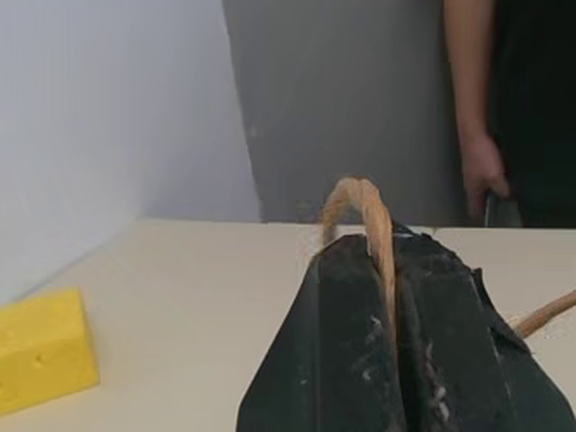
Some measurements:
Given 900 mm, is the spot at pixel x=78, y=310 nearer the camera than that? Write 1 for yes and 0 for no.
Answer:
1
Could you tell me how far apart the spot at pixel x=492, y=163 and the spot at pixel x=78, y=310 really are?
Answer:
57.1 cm
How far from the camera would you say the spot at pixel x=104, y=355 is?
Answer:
57.7 cm
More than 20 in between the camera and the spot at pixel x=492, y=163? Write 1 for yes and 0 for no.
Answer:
1
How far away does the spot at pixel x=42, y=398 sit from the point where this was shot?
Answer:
52.5 cm
